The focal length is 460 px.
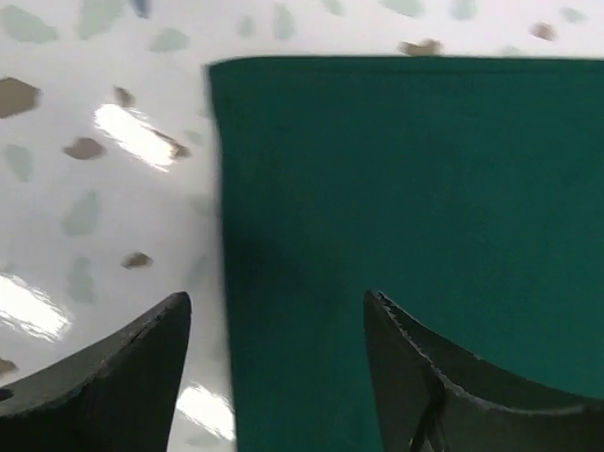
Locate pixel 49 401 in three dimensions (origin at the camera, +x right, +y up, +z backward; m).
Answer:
(-0.038, -0.027, -0.069)

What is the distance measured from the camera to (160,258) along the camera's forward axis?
7.25 inches

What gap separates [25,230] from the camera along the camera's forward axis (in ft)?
0.56

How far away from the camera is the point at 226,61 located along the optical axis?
18.6 cm

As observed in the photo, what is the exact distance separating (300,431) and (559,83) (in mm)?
211

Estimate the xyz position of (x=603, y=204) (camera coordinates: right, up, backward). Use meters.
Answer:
(0.160, 0.011, -0.239)

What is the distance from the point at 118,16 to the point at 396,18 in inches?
4.67

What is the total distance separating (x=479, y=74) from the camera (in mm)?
216

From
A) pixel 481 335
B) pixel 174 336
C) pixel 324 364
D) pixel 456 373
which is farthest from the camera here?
pixel 481 335

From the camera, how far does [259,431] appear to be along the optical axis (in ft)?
0.65

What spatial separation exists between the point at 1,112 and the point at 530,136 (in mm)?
233

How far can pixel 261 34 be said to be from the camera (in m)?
0.19

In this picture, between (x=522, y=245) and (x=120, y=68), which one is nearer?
(x=120, y=68)

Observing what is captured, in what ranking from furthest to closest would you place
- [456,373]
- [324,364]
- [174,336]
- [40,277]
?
[324,364], [40,277], [174,336], [456,373]

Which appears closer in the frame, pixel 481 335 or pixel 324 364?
pixel 324 364

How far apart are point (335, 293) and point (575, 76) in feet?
0.55

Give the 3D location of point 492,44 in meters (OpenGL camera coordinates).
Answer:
(0.092, 0.087, -0.217)

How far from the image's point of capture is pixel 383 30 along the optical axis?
0.666ft

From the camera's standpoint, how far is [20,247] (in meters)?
0.17

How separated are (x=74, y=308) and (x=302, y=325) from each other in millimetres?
93

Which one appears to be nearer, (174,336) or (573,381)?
(174,336)

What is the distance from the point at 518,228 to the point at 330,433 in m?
0.14

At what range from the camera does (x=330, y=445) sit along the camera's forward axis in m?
0.21
